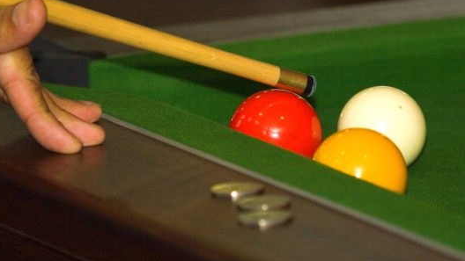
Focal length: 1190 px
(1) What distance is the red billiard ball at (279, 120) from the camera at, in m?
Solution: 0.702 m
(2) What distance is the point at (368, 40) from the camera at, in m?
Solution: 0.823 m
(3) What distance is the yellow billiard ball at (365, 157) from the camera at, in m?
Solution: 0.628 m
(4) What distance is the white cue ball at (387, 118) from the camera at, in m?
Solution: 0.721 m
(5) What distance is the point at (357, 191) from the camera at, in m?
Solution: 0.555 m
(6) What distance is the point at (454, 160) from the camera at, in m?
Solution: 0.741 m
